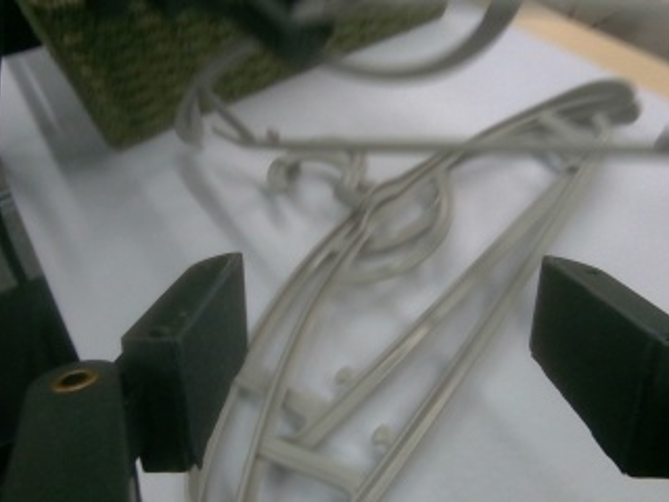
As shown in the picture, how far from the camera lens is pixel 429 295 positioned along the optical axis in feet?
0.952

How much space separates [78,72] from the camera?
0.344 meters

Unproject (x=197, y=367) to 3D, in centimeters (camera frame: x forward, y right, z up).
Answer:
(7.6, -2.3, -1.9)

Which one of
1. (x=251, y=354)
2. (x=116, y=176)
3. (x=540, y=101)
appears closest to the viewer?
(x=251, y=354)

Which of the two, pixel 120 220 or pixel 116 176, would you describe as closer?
pixel 120 220

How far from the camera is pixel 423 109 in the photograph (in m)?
0.407

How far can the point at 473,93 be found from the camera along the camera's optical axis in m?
0.420

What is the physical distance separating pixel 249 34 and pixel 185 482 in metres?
0.223

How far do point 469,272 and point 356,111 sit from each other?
0.193 m

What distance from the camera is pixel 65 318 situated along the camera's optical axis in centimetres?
29.4

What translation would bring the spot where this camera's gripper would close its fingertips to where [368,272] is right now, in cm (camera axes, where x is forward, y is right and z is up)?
(19.1, 1.1, -0.8)

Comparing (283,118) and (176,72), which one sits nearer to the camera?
(176,72)

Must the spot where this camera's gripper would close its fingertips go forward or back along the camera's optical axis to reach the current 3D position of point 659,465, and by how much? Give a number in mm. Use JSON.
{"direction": "back", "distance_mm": 41}

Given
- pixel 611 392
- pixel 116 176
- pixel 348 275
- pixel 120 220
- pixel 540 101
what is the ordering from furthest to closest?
pixel 540 101 > pixel 116 176 > pixel 120 220 > pixel 348 275 > pixel 611 392

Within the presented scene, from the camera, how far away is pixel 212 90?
1.310 feet

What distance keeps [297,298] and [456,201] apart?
0.140 meters

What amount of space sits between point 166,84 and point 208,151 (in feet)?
0.205

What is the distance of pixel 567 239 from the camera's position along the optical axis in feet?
1.021

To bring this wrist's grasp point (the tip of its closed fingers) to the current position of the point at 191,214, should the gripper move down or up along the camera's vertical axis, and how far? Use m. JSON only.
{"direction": "up", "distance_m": 0.034}

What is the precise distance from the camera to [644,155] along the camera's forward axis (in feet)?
1.163

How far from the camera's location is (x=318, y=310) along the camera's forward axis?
0.943 ft

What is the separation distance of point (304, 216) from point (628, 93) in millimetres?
308

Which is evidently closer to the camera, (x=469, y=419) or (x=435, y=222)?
(x=469, y=419)

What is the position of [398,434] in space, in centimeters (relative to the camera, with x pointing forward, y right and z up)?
(24.0, 3.4, -9.7)

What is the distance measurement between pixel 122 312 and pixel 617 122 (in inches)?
16.44

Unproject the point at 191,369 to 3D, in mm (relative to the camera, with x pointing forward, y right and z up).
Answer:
(73, -23, -19)

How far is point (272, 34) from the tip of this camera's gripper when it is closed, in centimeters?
15.0
